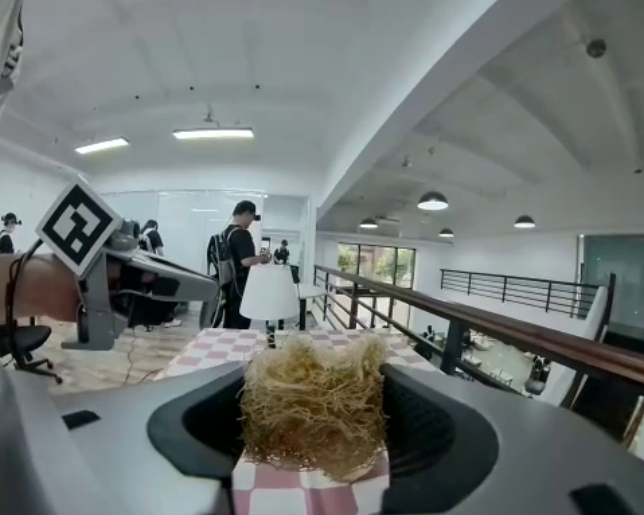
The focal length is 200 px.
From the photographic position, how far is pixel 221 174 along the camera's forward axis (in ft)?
11.76

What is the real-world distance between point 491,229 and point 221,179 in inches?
292.86

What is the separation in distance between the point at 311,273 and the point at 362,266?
3.50 m

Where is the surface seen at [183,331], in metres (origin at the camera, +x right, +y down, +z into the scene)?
(-2.142, 1.125, 2.664)

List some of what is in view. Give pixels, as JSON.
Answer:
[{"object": "scrubber", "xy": [312, 408]}]

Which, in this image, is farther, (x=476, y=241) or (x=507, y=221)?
(x=476, y=241)

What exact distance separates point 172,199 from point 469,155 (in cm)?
615.7

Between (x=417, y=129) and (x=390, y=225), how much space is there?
3530 millimetres

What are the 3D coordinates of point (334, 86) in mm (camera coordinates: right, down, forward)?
(181, -2523, 2519)

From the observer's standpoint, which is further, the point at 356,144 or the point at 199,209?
the point at 199,209

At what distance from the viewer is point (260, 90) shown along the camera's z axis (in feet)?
8.43

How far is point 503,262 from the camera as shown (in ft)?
16.19

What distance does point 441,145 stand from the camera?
3.39 metres

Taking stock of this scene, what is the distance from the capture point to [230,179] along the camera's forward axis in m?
3.63

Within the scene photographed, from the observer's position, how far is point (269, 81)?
94.89 inches

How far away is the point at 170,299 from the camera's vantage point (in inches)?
7.17

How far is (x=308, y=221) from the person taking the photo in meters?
3.90

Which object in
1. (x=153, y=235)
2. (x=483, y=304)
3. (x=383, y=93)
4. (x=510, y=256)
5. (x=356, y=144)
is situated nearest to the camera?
(x=383, y=93)
